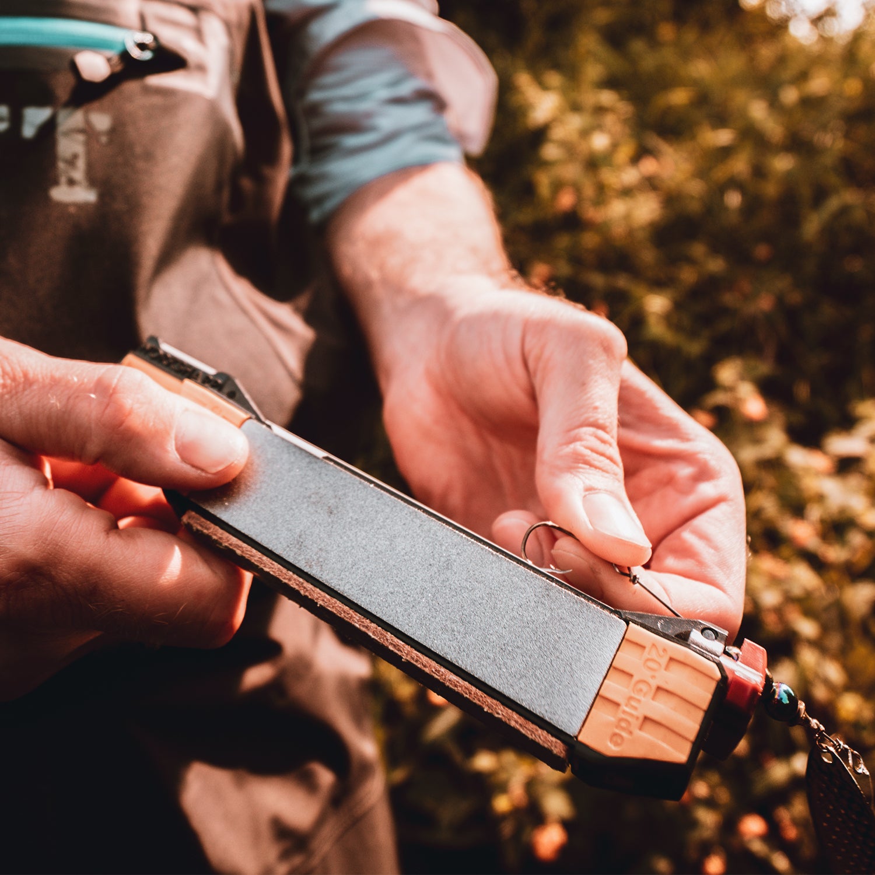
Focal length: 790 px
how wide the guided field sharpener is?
about 1.4 inches
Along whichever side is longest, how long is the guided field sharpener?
about 6.4 inches
